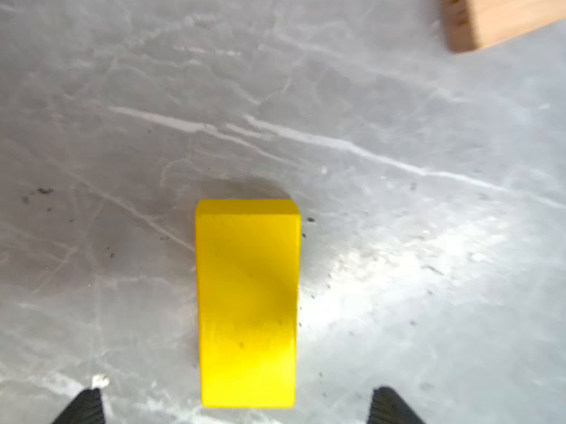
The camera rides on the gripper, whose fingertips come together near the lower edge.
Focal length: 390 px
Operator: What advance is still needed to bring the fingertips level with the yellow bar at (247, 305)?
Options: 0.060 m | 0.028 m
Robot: 0.028 m
